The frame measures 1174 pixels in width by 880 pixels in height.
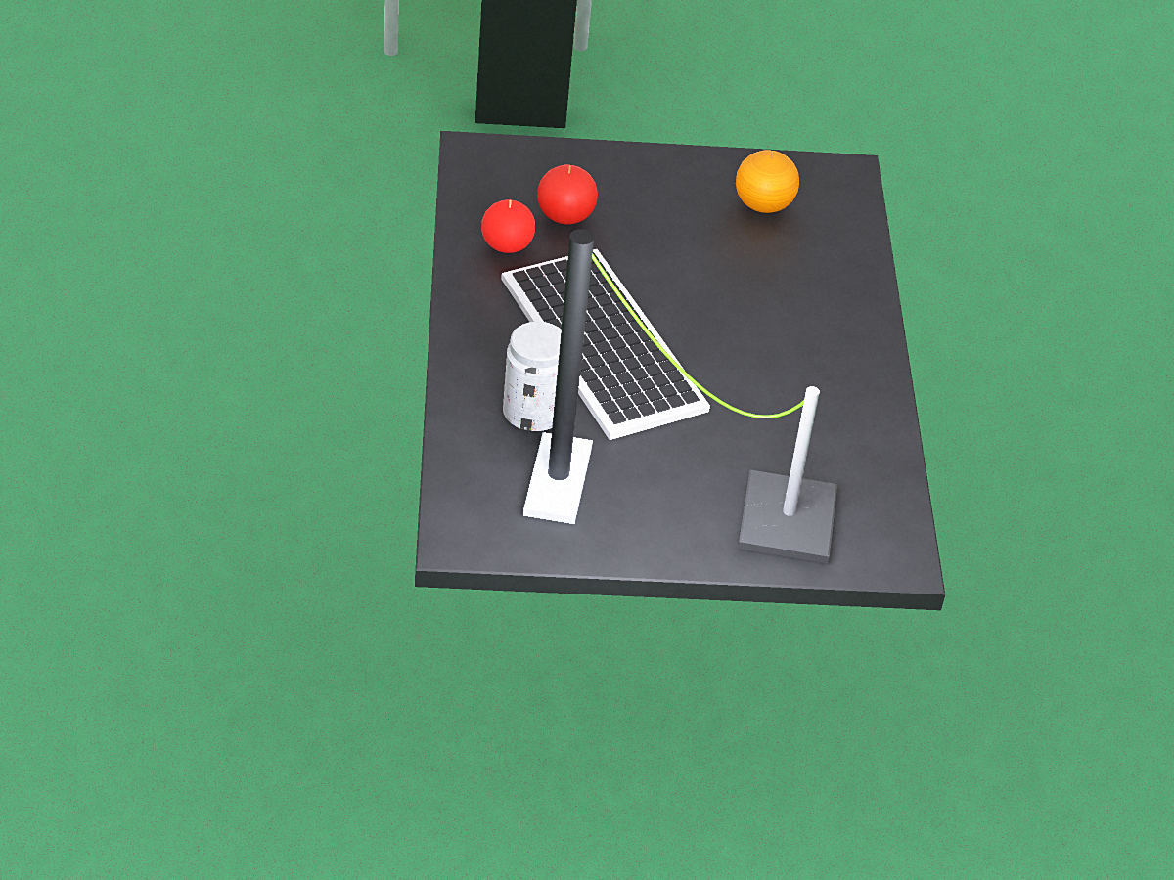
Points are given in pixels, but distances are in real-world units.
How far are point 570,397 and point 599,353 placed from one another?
255 mm

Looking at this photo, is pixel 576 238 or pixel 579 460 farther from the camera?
pixel 579 460

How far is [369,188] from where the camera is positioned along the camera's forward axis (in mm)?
4435

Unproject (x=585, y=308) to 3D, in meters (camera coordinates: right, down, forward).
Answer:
(-0.002, -0.138, 2.509)

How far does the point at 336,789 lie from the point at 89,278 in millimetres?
1197

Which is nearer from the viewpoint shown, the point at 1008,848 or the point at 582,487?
the point at 582,487

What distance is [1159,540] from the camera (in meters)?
3.94

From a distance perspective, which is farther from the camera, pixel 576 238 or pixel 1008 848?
pixel 1008 848

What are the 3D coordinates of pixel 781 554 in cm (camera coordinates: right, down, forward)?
(21.4, 12.7, 264.2)

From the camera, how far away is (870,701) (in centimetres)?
364.8

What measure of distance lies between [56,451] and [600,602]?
924 millimetres

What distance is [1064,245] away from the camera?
4.47 m

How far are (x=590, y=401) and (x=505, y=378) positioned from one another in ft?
0.36

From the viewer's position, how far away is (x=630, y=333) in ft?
9.40

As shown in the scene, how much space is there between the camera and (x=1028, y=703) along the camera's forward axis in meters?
3.67

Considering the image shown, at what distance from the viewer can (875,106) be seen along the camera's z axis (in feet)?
15.55

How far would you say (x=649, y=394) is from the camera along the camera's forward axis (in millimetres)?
2790

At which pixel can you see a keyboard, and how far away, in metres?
(611,351), 2.838 metres
